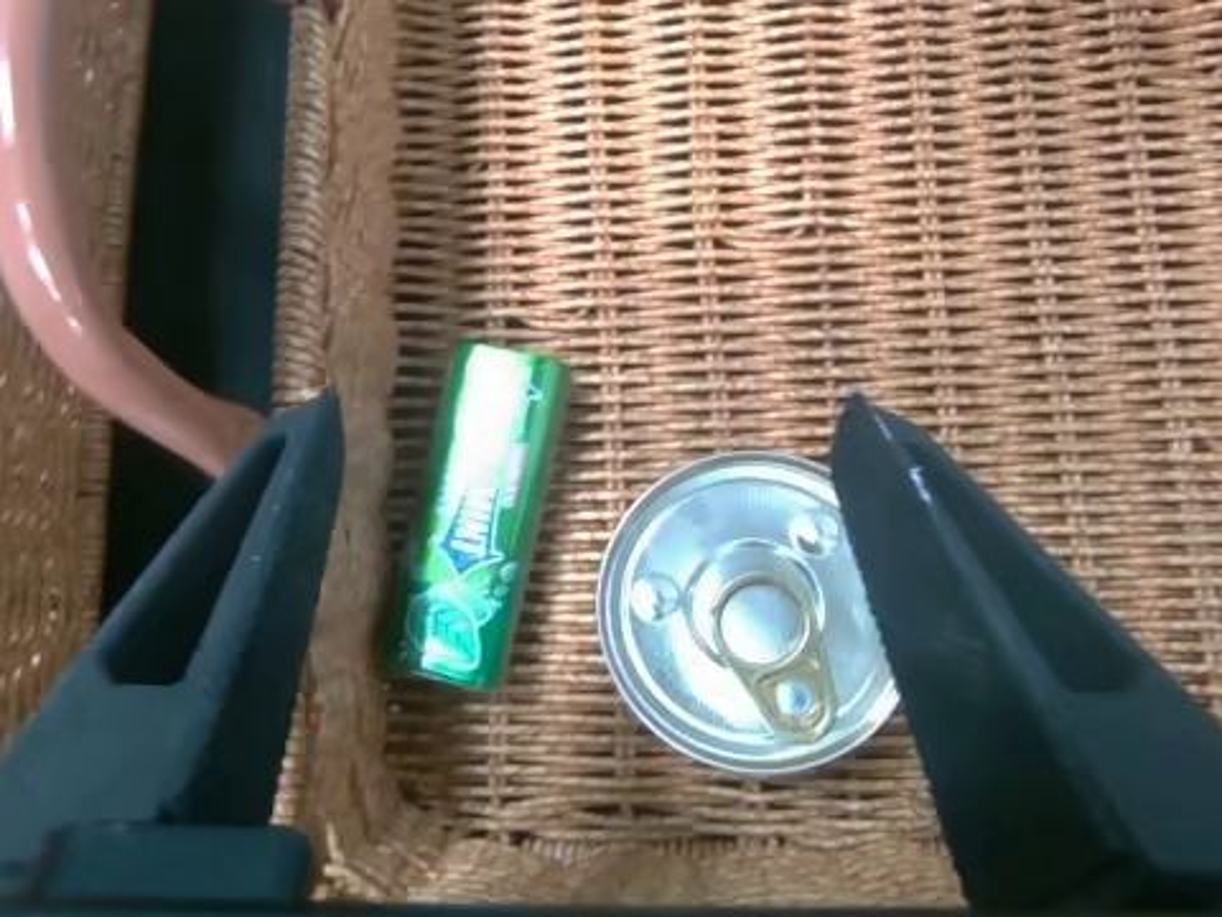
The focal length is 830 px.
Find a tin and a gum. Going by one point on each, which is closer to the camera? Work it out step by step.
Tin: pixel (752, 607), depth: about 16.8 cm
Gum: pixel (474, 518), depth: about 20.2 cm
Comparison: 16.8 < 20.2
Closer: tin
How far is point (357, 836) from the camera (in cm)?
17.1
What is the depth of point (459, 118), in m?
0.239
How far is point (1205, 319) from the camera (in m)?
0.211
